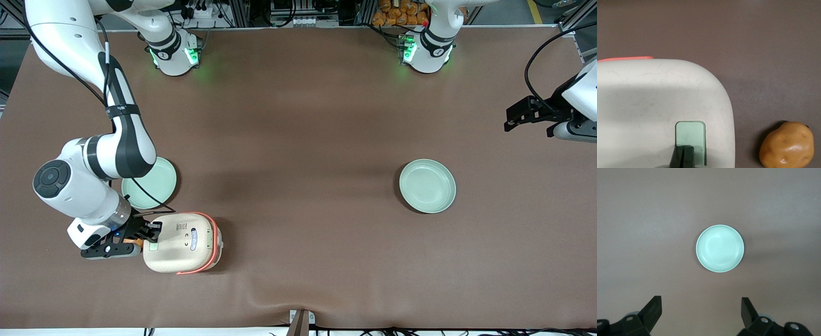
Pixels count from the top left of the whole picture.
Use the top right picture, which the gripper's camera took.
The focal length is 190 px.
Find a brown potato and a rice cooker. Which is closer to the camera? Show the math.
Brown potato: pixel (785, 147), depth ≈ 27.9 cm
Rice cooker: pixel (633, 127), depth ≈ 16.1 cm
Comparison: 16.1 < 27.9
Closer to the camera: rice cooker
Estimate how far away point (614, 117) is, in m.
0.163
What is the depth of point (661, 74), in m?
0.164
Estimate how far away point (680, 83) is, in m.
0.162
